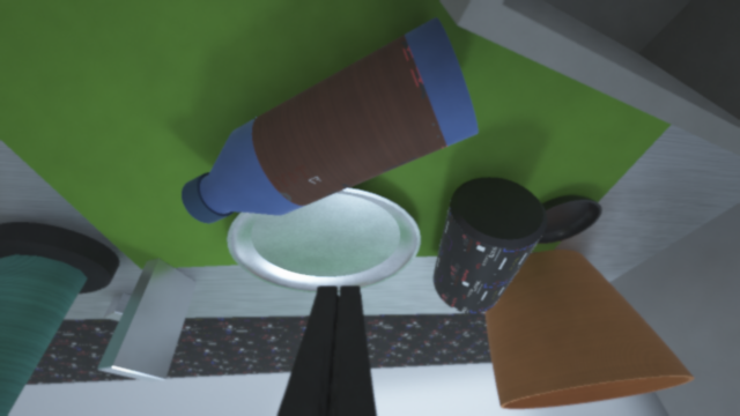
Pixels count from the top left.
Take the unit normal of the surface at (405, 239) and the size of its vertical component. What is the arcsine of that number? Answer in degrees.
About 66°.

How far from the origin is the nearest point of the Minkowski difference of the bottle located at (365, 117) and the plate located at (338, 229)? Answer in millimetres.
About 9 mm.

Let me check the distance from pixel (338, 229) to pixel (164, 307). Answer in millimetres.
About 180 mm.

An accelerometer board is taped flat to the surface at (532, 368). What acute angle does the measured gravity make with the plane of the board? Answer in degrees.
About 7°.

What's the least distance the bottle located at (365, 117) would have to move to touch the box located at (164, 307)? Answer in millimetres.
About 134 mm.

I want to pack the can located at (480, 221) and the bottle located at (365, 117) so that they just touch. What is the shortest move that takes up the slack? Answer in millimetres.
About 64 mm.

